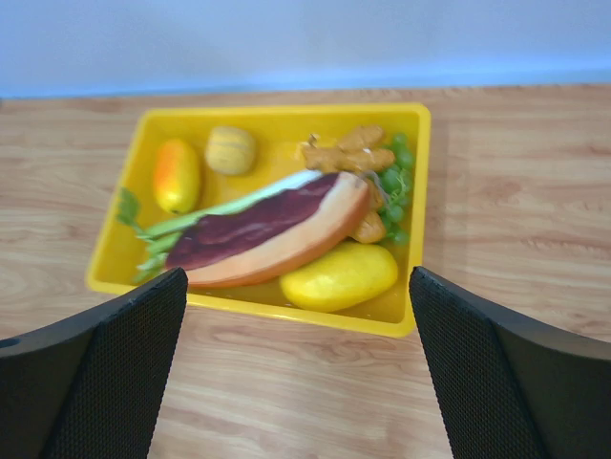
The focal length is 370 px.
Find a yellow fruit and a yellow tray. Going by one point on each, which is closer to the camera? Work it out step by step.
Yellow fruit: pixel (355, 272), depth ≈ 36.0 cm
Yellow tray: pixel (279, 128), depth ≈ 46.5 cm
Comparison: 36.0 < 46.5
Closer: yellow fruit
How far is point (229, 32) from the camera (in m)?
0.47
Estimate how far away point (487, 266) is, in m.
0.39
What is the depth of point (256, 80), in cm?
54.8
